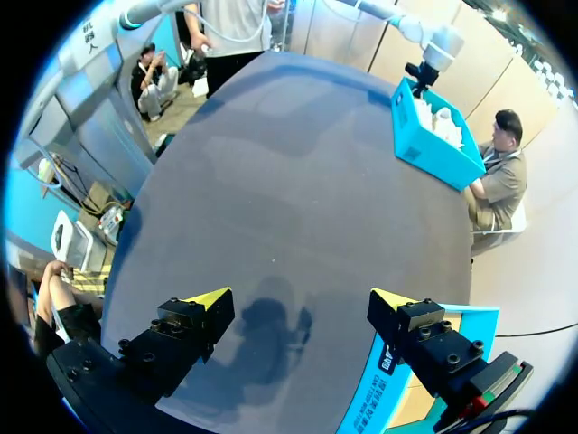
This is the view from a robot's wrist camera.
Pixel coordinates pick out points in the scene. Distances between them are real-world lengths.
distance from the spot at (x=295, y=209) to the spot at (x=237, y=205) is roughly one hundred twenty-five millimetres
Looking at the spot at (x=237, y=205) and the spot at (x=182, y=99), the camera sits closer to the spot at (x=237, y=205).
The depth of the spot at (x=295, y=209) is three hundred ninety-eight millimetres.
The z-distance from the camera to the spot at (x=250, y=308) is three hundred twenty millimetres.
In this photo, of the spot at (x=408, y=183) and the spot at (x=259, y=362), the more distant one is the spot at (x=408, y=183).
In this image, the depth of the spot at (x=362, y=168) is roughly four hundred fifty-nine millimetres.
